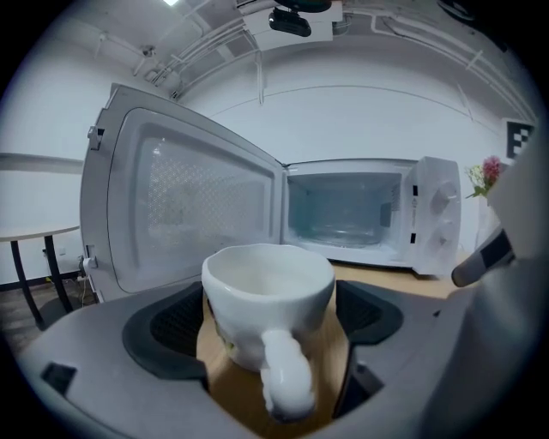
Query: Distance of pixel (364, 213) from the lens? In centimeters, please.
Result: 45.4 cm
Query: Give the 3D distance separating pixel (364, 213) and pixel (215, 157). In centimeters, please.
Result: 53.3 cm
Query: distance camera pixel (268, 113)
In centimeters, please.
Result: 109.1 cm
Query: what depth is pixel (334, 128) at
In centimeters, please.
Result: 88.9 cm
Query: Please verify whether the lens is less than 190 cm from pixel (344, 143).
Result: Yep
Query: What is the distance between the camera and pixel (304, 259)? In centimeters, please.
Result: 11.8 cm
